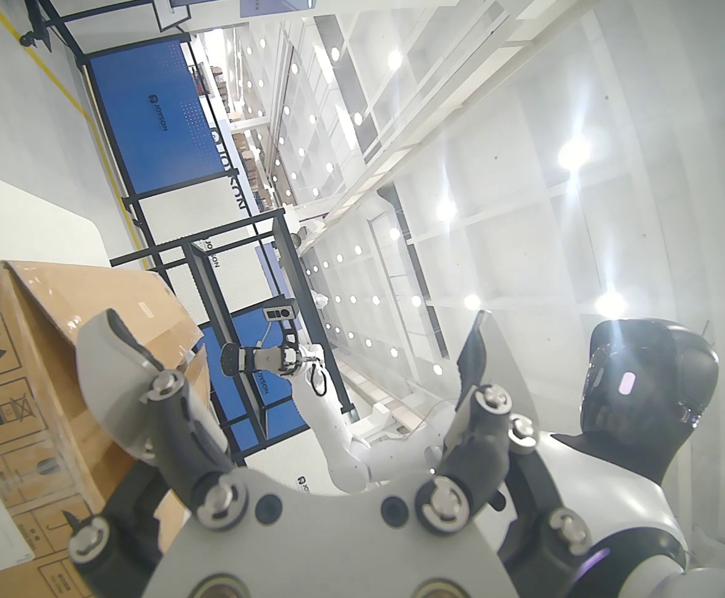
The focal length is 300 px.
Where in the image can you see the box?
(28,397)

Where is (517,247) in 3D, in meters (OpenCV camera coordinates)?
(2.301, -0.775, 4.603)

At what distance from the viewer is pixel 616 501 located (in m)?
0.370

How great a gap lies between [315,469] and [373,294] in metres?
3.793

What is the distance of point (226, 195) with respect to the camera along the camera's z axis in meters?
3.011

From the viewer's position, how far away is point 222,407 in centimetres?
287.7

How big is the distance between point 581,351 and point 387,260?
3440 mm

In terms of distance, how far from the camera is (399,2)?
3249 millimetres

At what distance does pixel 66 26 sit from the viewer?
2.042m

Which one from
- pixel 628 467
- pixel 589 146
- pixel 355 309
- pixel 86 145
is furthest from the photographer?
pixel 355 309

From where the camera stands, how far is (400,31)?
4.063m

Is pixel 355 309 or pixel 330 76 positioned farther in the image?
pixel 355 309

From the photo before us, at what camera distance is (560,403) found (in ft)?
15.097

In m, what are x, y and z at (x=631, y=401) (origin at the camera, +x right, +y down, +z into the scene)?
(0.428, 0.163, 0.482)

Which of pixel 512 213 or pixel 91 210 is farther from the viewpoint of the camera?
pixel 512 213

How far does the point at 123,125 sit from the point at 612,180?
5.714m

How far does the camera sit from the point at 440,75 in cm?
413.4

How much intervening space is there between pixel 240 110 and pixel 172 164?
2970 mm
